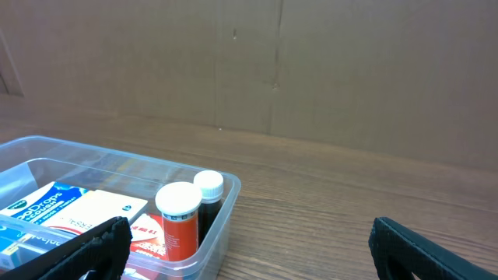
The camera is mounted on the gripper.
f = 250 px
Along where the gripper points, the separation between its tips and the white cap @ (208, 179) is 14.2 centimeters.
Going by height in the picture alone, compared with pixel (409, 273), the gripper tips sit higher.
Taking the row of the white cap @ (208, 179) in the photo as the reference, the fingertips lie below it.
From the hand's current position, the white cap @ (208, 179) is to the left.
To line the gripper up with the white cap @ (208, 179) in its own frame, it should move 4.0 centimeters to the left and 7.1 centimeters down.
